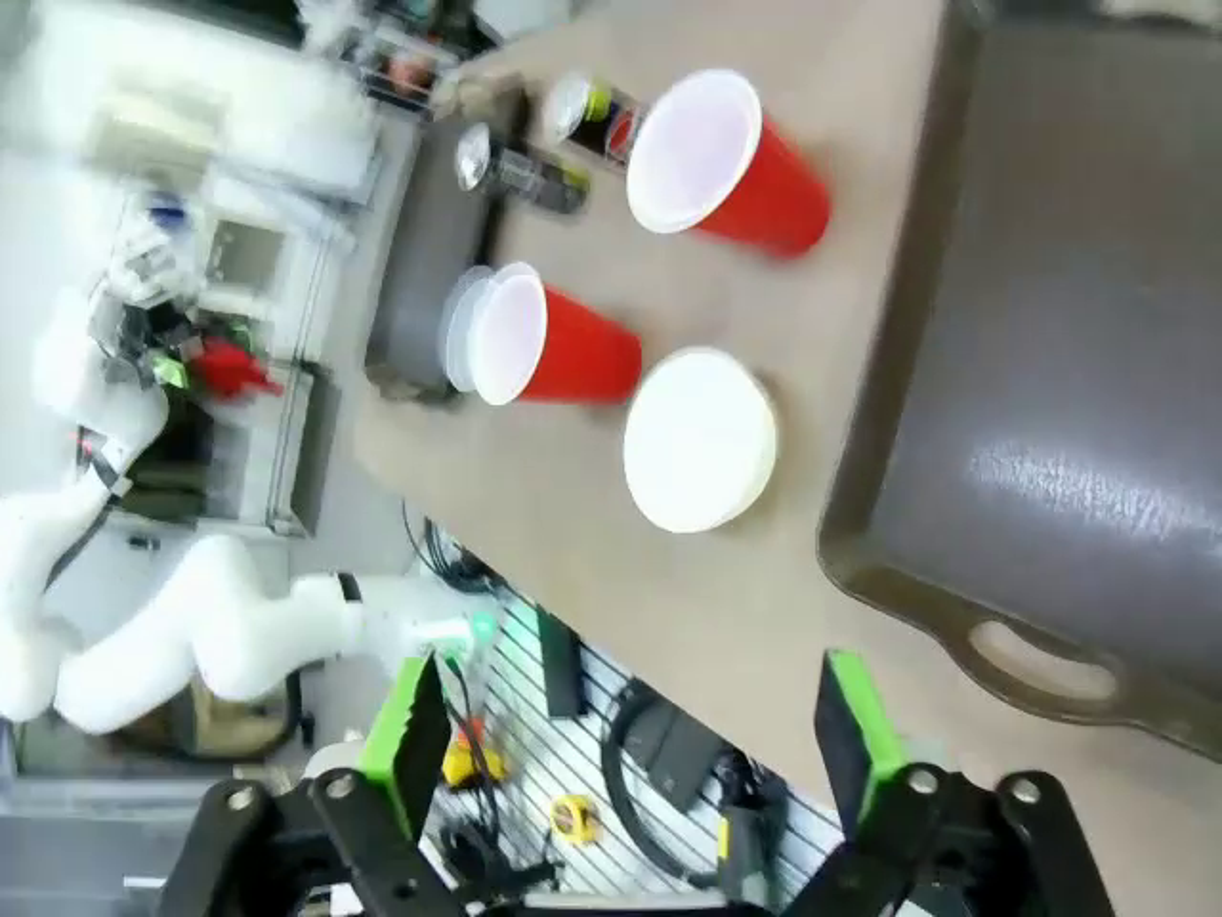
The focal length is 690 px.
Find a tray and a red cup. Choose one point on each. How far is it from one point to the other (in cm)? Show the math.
Tray: at (1024, 507), depth ≈ 31.1 cm
Red cup: at (541, 348), depth ≈ 46.5 cm
Offset in the image plane ≈ 27.8 cm
Depth offset = 46.5 - 31.1 = 15.4 cm
Distance = sqrt(offset in the image plane^2 + depth offset^2) = sqrt(27.8^2 + 15.4^2) = 31.8 cm
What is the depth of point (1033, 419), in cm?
31.0
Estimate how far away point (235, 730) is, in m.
3.577
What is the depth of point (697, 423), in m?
0.437
